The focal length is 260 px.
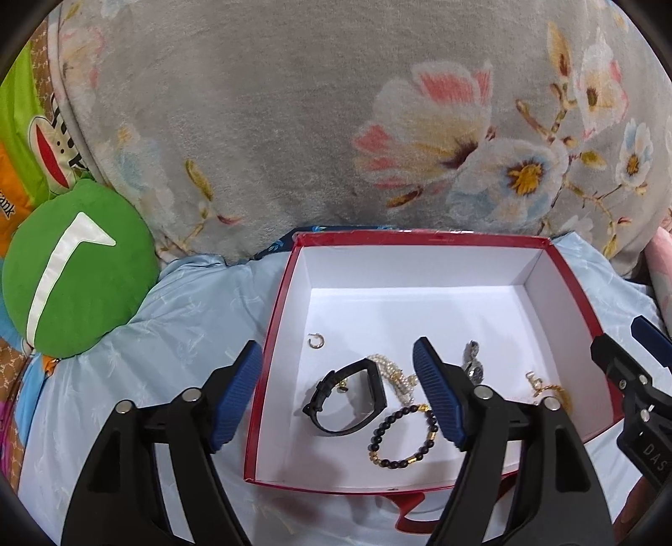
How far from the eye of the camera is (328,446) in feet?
0.651

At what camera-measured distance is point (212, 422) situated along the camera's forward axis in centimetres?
6.4

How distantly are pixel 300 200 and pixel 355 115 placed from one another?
0.144 meters

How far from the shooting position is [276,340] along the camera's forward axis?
0.204 meters

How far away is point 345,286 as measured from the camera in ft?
1.087

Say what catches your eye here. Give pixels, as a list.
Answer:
- beaded bracelet [402, 436]
- black band [346, 397]

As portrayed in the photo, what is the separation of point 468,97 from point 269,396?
0.359 m

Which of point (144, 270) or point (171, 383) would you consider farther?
point (144, 270)

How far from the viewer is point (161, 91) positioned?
0.674 feet

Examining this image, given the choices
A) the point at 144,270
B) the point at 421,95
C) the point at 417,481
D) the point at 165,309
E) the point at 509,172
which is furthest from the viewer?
the point at 144,270

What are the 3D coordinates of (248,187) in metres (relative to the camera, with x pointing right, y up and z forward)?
(-0.120, 0.117, 0.328)

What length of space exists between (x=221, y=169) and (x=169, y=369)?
268mm

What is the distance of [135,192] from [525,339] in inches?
24.39

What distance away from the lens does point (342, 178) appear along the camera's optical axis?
1.055 ft

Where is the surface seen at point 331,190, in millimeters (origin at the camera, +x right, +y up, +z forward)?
(-7, 110, 339)

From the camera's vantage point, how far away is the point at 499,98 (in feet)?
0.696

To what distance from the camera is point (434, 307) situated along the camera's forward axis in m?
0.302

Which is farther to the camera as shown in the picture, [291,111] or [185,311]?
[185,311]
